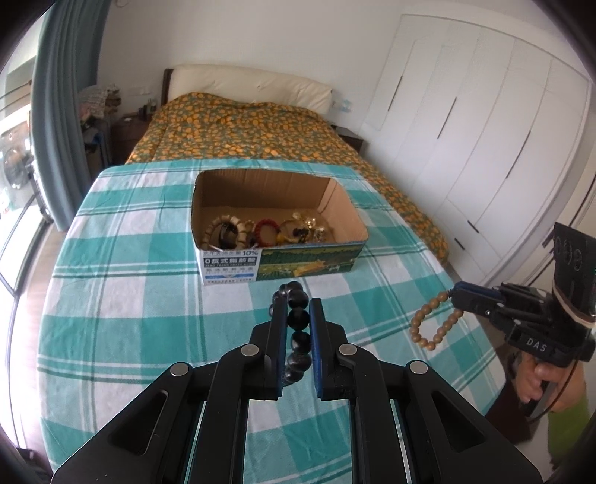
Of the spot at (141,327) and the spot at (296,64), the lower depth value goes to the spot at (141,327).
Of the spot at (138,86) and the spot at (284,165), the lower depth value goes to the spot at (284,165).
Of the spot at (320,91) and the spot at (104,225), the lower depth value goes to the spot at (104,225).
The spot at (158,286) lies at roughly 31 centimeters from the camera.
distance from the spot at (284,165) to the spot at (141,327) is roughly 61 centimeters
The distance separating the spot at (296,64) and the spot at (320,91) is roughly 40 centimeters.
